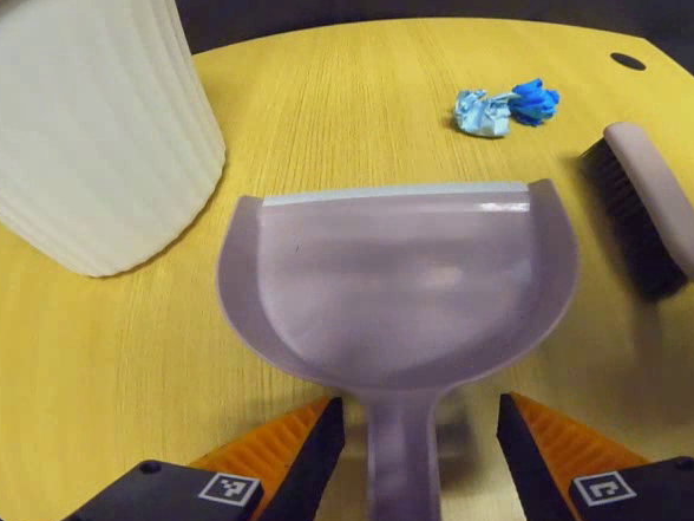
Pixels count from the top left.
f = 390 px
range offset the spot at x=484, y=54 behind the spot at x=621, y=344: 8.2 in
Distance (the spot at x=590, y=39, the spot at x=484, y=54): 9.9 in
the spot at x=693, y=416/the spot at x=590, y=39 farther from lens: the spot at x=590, y=39
